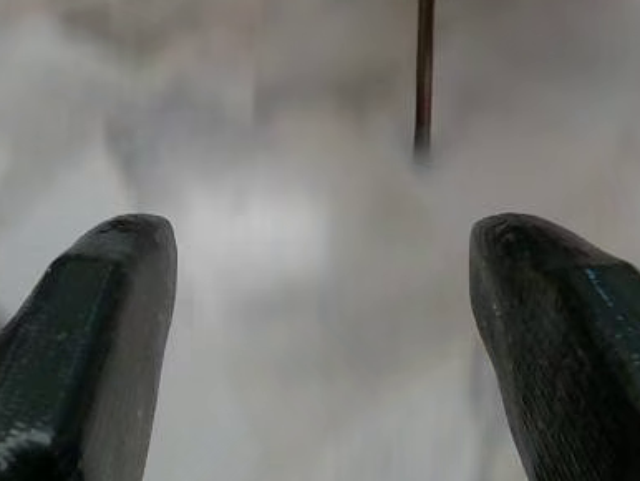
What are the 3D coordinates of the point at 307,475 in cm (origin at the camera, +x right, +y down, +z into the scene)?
(-1.5, 26.4, 78.3)

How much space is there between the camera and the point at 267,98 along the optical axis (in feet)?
3.357

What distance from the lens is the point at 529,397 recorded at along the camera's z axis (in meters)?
0.081

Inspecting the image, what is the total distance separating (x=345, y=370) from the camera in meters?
0.830

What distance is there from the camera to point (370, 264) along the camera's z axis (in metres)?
0.882

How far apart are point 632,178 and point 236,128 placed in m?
0.551

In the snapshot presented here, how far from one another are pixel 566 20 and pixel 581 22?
0.021 metres

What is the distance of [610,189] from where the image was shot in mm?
894

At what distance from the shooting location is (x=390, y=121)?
0.971 m

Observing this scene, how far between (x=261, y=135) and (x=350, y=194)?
173mm

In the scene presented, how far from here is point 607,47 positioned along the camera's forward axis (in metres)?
0.986

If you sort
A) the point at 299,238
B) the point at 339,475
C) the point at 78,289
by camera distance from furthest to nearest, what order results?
the point at 299,238
the point at 339,475
the point at 78,289

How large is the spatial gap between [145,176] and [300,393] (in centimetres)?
40.2

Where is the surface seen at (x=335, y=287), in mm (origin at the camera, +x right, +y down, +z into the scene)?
(19, 60, 875)

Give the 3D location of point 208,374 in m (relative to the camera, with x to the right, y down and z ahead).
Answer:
(-0.141, 0.166, 0.849)

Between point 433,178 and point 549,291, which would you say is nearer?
point 549,291

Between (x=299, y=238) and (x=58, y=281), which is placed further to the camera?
(x=299, y=238)

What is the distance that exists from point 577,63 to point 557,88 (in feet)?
0.179

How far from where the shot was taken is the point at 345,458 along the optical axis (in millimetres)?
785

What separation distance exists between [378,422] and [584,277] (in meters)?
0.752

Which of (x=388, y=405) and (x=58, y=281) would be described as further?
(x=388, y=405)

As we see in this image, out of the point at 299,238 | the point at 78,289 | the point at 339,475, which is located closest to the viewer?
the point at 78,289

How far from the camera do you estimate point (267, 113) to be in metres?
1.009
